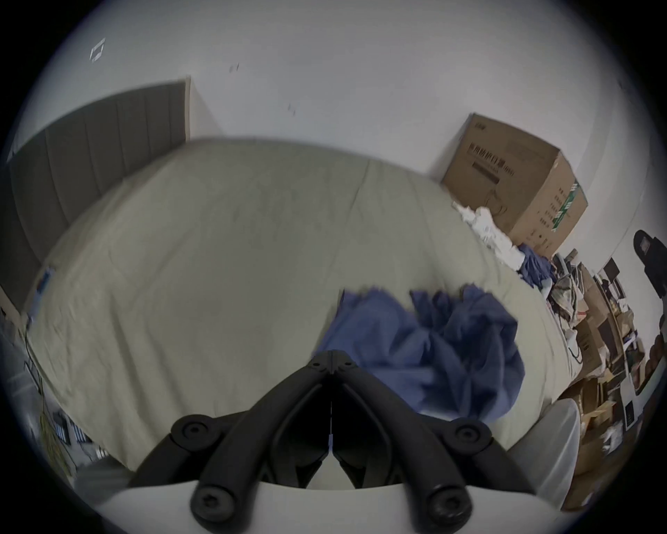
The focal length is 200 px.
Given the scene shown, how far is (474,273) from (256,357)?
0.497 metres

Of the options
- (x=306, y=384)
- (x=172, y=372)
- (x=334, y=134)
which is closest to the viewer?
(x=306, y=384)

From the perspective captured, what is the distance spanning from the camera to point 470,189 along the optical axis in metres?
0.788

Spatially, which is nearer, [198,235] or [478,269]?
[198,235]

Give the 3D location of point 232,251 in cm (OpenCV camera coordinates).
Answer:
(-16.1, -2.6, 28.9)

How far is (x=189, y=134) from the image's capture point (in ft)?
2.427

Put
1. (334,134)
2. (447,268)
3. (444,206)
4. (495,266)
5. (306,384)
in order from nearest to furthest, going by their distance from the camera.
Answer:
(306,384), (447,268), (495,266), (444,206), (334,134)

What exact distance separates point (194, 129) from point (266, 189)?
887 mm

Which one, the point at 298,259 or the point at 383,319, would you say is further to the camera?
the point at 298,259

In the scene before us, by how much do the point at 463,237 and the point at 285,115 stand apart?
3.139 feet

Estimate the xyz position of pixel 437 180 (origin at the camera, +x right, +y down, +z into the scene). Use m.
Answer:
(0.626, -0.529, 1.011)

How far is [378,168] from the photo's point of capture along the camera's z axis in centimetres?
78.2

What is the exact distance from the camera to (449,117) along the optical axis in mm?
740

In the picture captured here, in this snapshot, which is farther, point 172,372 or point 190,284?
point 190,284

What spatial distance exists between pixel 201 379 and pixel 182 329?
69mm

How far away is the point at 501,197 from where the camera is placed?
598 millimetres

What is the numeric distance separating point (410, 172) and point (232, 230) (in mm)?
946

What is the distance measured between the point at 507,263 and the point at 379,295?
58.4 cm

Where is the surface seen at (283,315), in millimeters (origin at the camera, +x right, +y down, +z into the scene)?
(-64, 60, 242)

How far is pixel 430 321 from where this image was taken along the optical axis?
27.8 cm

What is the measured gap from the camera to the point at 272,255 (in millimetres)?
305

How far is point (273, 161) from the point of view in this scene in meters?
0.585

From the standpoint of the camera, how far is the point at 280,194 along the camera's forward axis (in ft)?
1.436
